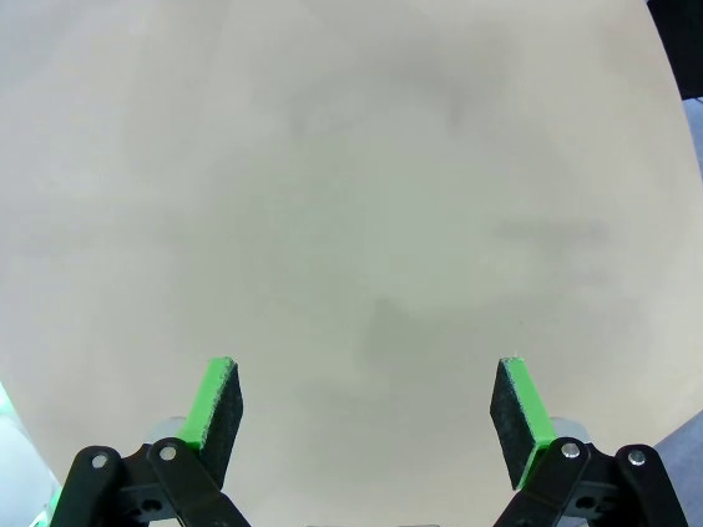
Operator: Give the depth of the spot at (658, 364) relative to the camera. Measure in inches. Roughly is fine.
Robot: 13 inches
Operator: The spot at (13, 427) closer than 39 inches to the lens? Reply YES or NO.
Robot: YES
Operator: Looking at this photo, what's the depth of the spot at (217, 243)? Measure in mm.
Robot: 276 millimeters
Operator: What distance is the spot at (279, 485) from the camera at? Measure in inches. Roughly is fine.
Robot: 12 inches
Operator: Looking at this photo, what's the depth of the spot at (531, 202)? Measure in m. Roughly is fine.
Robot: 0.29 meters
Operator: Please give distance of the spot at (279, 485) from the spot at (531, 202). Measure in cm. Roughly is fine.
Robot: 27 centimeters
